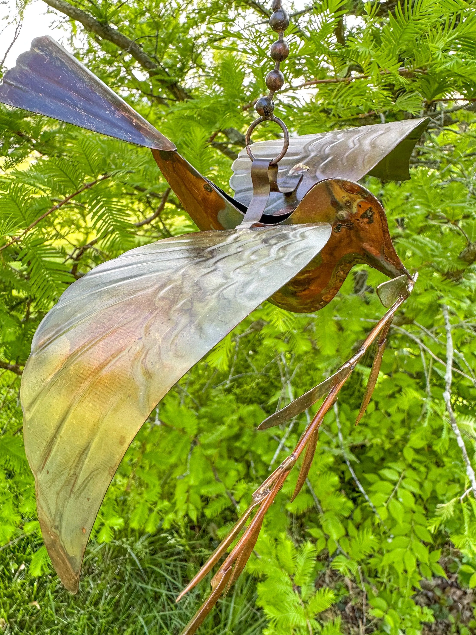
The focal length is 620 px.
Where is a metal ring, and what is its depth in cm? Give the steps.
Position in the image: (282, 129)
Edges: (248, 128), (288, 147)
Apparent size = sqrt((288 - 248)^2 + (147 - 128)^2) = 44 px
Physical size ≈ 2.4 cm
Depth = focal length * physical size / apparent size = 620 * 2.4 / 44 = 33.8 cm
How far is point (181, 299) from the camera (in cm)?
22.2
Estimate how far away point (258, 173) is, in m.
0.322
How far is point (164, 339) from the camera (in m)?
0.211
